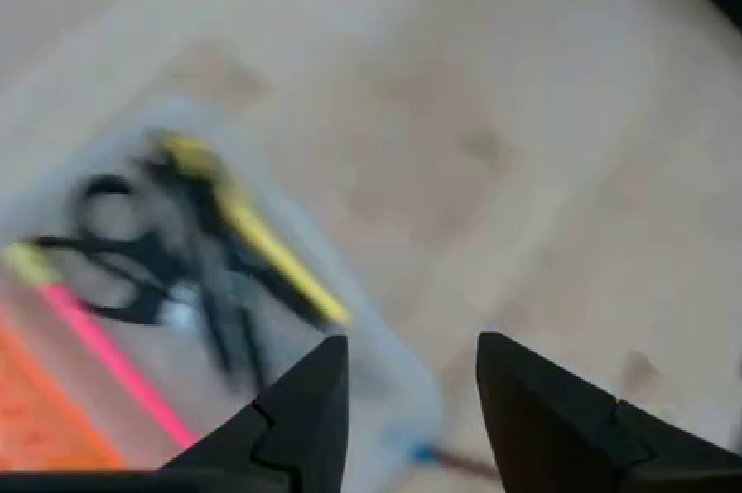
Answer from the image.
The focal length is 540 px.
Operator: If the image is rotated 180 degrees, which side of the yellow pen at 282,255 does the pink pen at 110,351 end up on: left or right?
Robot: Right
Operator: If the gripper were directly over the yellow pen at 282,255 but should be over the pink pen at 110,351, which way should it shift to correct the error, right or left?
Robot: Left
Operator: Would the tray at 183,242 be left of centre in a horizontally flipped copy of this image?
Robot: No
